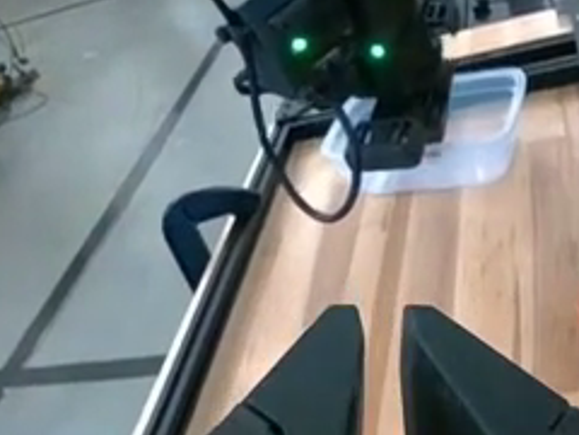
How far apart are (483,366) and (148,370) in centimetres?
208.1

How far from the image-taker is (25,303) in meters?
2.607

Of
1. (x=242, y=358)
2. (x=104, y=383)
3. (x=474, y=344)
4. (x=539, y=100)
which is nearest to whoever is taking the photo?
(x=474, y=344)

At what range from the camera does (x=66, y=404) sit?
209.2 cm

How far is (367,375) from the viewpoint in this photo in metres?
0.529

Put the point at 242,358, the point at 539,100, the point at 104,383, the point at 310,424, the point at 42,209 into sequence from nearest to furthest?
the point at 310,424 → the point at 242,358 → the point at 539,100 → the point at 104,383 → the point at 42,209

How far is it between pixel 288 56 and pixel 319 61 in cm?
2.3

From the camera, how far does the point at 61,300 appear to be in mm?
2541

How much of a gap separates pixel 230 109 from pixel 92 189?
648 mm

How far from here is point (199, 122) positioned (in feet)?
10.827

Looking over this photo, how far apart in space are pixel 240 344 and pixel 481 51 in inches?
17.11

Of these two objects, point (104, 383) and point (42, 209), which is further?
point (42, 209)

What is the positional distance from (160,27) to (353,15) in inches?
165.28

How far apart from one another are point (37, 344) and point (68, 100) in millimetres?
2008

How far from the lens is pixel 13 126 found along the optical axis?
4.081 m

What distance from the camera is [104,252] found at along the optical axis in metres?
2.699

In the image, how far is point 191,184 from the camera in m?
2.878

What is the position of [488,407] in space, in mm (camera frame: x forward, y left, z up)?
(74, -19, -18)

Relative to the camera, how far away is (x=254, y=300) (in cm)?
64.3

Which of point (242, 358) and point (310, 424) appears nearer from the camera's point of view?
point (310, 424)

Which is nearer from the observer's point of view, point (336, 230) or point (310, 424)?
point (310, 424)

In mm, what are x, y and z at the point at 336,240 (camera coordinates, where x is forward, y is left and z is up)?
(670, -41, -20)

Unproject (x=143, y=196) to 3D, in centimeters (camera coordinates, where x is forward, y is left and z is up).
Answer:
(293.9, 54.0, 7.7)
